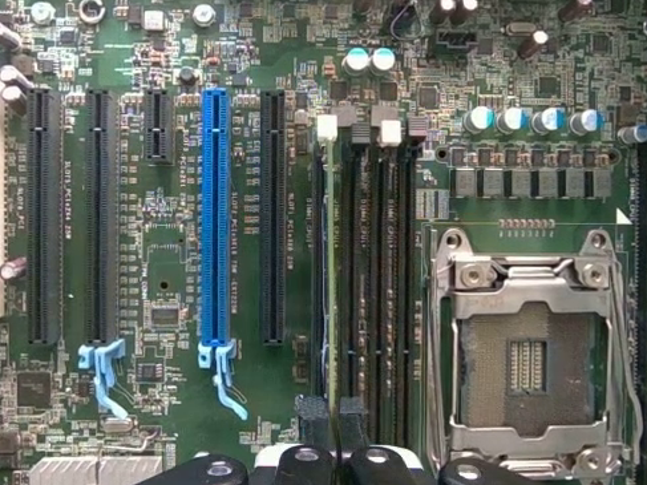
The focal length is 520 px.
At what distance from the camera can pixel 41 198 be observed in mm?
179

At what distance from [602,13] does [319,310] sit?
0.157 m

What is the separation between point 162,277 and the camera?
19.1 centimetres

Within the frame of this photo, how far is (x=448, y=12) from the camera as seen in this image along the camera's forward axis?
18.5cm

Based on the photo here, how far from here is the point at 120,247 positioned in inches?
7.50

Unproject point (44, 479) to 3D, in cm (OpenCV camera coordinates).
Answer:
(-9.8, 8.3, 18.2)

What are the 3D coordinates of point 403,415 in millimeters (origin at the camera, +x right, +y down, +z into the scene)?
(29, 64, 198)

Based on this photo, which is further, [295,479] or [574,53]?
[574,53]

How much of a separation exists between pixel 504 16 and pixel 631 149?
0.233ft

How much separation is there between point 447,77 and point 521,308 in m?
0.091

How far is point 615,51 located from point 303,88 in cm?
12.2

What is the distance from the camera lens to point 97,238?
0.184 meters

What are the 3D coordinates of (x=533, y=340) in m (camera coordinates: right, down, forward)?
(0.079, 0.037, 0.201)

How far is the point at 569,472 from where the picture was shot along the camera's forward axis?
0.202 meters

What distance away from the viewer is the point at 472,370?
0.199 m

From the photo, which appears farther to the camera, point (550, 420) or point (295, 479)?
point (550, 420)

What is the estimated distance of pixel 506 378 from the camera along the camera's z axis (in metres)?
0.201

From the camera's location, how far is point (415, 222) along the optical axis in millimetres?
195

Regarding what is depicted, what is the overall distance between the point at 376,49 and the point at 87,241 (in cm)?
12.8
